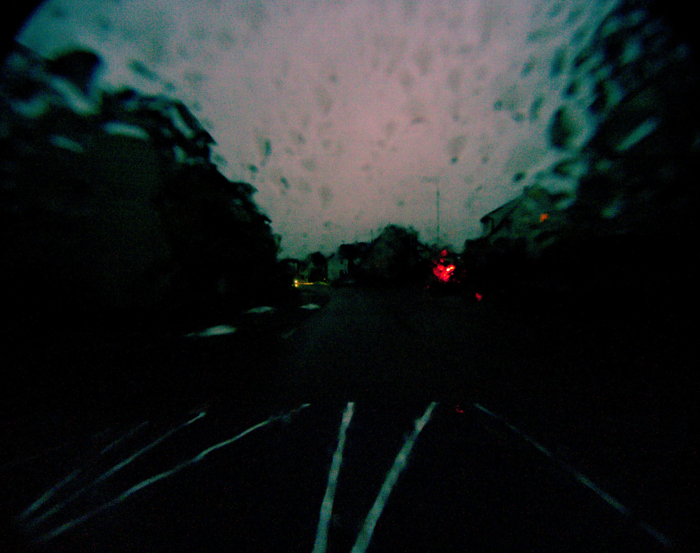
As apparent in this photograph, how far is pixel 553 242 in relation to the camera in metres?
14.6

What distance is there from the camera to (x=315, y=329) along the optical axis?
323 inches

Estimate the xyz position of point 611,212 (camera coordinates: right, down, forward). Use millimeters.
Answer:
(8764, -2248, 8272)

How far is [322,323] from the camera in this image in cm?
947

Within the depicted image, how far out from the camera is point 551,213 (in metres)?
22.8

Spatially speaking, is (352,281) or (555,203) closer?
(555,203)

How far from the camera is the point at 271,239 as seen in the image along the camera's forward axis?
27973 millimetres

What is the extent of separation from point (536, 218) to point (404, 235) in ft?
53.9

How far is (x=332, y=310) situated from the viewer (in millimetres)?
12946

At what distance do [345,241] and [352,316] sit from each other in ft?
119

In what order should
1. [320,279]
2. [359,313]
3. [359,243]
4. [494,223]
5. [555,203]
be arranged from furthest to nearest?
1. [320,279]
2. [359,243]
3. [494,223]
4. [555,203]
5. [359,313]

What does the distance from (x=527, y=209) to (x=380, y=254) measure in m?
19.0

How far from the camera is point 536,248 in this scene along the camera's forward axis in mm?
23246

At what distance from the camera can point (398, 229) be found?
1440 inches

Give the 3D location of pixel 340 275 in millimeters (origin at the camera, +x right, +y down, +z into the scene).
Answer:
(-2352, -944, 54431)

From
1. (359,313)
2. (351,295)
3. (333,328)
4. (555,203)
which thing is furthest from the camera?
(555,203)

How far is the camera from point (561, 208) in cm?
2234

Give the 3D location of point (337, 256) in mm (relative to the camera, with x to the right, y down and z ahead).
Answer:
(-2959, -5014, 54398)

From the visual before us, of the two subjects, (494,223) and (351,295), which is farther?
(494,223)

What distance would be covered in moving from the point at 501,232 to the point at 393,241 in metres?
15.3

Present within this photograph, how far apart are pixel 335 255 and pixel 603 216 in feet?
160

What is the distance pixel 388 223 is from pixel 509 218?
52.4ft

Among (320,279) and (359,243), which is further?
(320,279)
